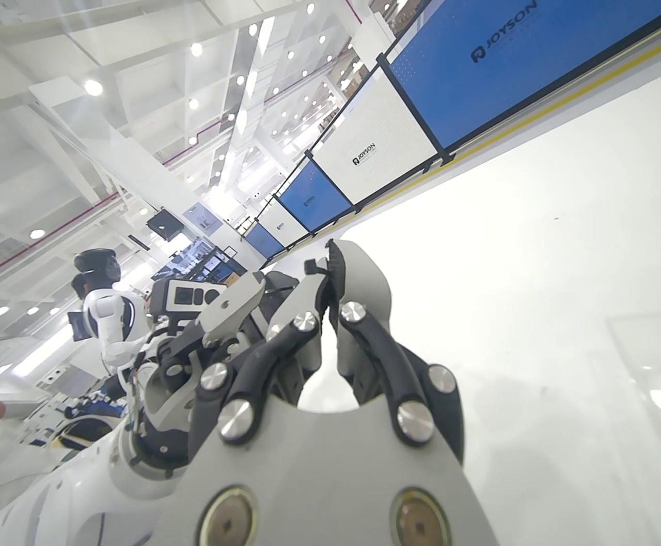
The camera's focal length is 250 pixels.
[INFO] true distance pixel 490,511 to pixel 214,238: 470 centimetres
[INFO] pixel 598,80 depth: 132 centimetres
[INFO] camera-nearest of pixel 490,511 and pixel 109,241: Pixel 490,511
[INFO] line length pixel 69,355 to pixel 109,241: 230 centimetres
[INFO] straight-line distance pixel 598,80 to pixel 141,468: 233 centimetres
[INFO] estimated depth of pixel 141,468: 17 centimetres
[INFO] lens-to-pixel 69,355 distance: 434 centimetres
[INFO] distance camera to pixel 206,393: 7 centimetres
